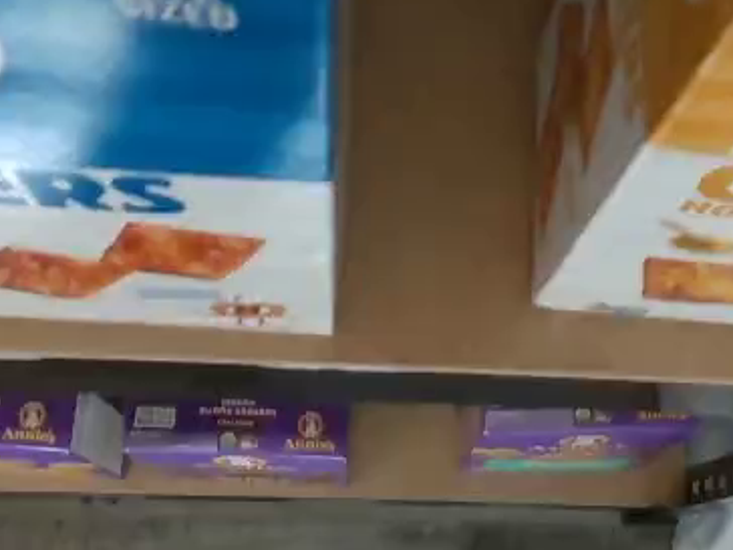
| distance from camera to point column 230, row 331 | 323 millimeters |
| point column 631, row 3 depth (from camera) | 218 millimeters |
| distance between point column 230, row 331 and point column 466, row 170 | 78 millimeters |
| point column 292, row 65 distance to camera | 149 millimeters |
